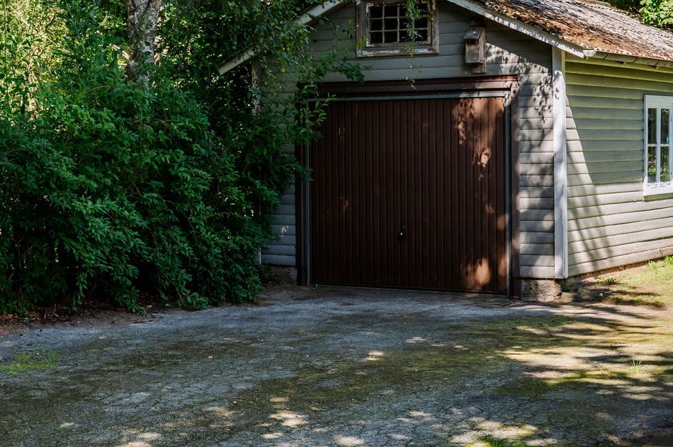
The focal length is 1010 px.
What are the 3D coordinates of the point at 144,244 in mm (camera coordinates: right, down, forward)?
(-2120, 237, 11021)

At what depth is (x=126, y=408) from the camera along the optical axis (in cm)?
691

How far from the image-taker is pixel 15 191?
10318mm

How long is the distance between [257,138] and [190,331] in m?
3.61

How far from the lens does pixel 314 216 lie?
1415 centimetres

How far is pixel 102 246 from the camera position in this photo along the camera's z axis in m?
10.7

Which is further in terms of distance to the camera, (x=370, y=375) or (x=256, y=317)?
(x=256, y=317)

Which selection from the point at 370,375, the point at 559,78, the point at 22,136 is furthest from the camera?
the point at 559,78

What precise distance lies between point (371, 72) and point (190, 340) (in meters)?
5.24

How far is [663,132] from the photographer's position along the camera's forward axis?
15.5m

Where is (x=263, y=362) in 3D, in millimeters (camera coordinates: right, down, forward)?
(-631, 1183, 8638)

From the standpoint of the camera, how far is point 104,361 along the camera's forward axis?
8578mm

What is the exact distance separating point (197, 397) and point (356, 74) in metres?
6.91

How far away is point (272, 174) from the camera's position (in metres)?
13.6

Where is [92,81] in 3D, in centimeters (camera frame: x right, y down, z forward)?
(-270, -158, 1093)

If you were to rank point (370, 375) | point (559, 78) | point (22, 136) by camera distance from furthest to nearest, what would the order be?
point (559, 78)
point (22, 136)
point (370, 375)

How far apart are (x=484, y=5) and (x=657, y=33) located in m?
6.38

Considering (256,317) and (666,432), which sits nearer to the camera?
(666,432)

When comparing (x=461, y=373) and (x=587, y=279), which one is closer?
(x=461, y=373)

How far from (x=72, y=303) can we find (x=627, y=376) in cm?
598

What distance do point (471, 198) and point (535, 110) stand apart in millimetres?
1348

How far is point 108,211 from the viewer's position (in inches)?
423

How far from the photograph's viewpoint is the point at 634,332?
10.4 metres
